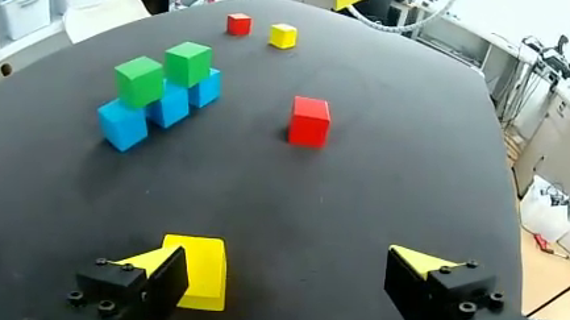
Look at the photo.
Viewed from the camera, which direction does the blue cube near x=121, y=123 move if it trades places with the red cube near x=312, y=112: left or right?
right
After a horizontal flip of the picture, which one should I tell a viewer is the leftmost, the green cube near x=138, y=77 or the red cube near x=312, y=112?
the red cube
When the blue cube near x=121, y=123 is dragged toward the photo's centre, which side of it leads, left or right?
right
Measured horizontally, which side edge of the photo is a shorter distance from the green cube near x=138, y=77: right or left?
left
